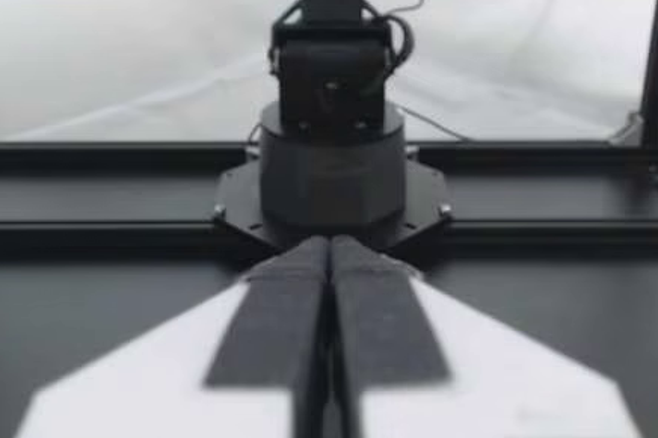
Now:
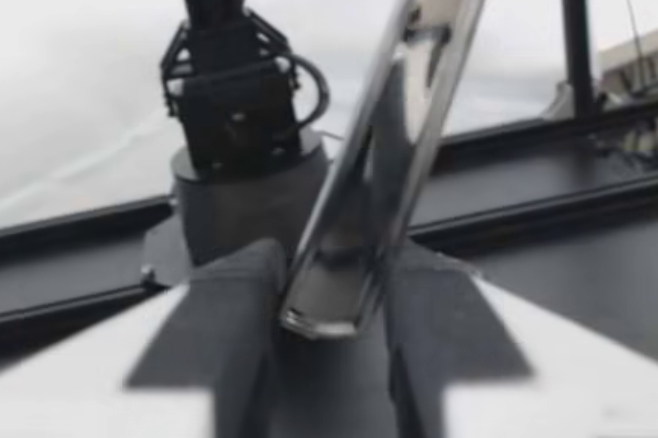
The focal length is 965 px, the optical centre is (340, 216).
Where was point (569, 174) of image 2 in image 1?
[623, 200]
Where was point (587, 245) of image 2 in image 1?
[628, 270]
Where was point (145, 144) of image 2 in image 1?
[229, 88]
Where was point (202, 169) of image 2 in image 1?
[288, 127]
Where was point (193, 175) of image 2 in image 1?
[279, 131]
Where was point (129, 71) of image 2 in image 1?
[228, 17]
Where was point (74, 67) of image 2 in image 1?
[179, 3]
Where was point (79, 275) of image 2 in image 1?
[152, 200]
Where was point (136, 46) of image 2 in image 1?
out of view
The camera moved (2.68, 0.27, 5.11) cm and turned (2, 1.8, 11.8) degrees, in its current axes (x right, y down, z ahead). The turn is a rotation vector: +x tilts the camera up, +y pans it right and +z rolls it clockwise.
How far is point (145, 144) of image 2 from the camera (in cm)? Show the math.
Match in image 1: (229, 88)
Lens distortion: small
With the camera's turn undone = (229, 88) rotated by (-2, -1.8, -11.8) degrees = (178, 150)
Shift in x = 178 - 145 = 33 px
Pixels from centre = 178 - 340 = -162 px
Depth = (focal length · move right - pixels from centre · move ahead) / shift = (965 · 2.68 - (-162) · 5.11) / 33 = (2586.2 - (-827.82)) / 33 = 3414.02 / 33 = 103.5 cm
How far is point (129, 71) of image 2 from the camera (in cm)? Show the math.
Match in image 1: (228, 17)
Lens distortion: small
With the camera's turn undone = (228, 17) rotated by (-2, -1.8, -11.8) degrees = (163, 81)
Shift in x = 163 - 129 = 34 px
Pixels from centre = 163 - 340 = -177 px
Depth = (focal length · move right - pixels from centre · move ahead) / shift = (965 · 2.68 - (-177) · 5.11) / 34 = (2586.2 - (-904.47)) / 34 = 3490.67 / 34 = 102.7 cm
